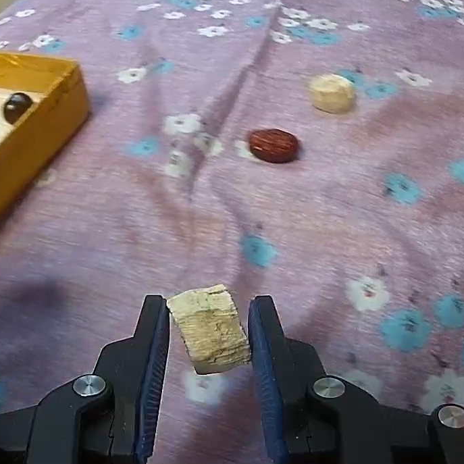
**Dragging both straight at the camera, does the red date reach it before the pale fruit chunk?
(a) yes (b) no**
b

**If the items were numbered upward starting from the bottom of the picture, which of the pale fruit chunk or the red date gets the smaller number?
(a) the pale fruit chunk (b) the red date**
a

